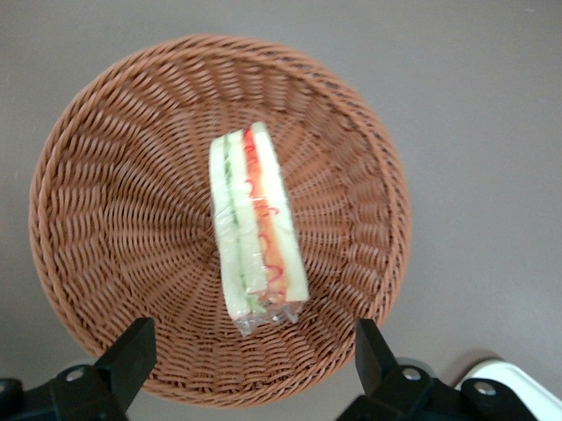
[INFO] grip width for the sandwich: 5 centimetres
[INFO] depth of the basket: 30 centimetres
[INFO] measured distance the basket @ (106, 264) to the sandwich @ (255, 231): 17 centimetres
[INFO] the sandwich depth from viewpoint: 21 centimetres
